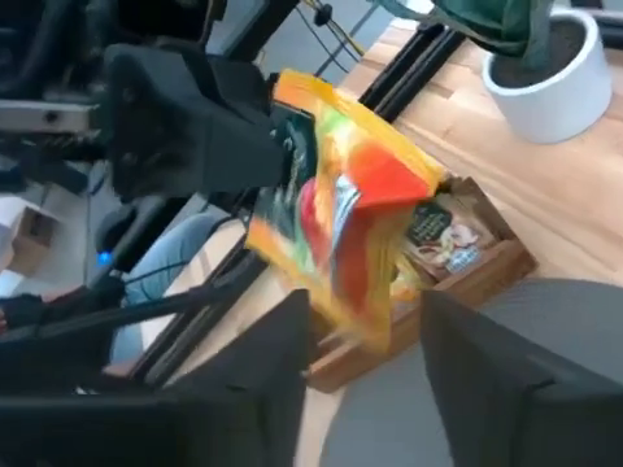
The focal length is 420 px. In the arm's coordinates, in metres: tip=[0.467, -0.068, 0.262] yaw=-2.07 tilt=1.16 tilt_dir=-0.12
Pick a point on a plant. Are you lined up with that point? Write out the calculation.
Plant: at (506, 25)
Where the gripper would land, going straight down: (610, 458)
Error right in the picture ~ 0.060 m (measured in the arm's xy plane; from this camera angle, the point appears left of the landing spot)
Error up in the picture ~ 0.275 m
Picture right, in the arm's axes = (cos(yaw), sin(yaw)) = (cos(-2.07), sin(-2.07)) = (-0.479, -0.878)
Picture up, in the arm's axes = (-sin(yaw), cos(yaw)) = (0.878, -0.479)
Move = error right * picture right + error up * picture up = 0.060 * (-0.479, -0.878) + 0.275 * (0.878, -0.479) = (0.213, -0.184) m
Goal = tip + move = (0.467, -0.068) + (0.213, -0.184) = (0.680, -0.252) m
Distance to move = sqrt(0.213**2 + (-0.184)**2) = 0.281 m
Lined up (within 0.02 m)? 0.281 >= 0.02, so no
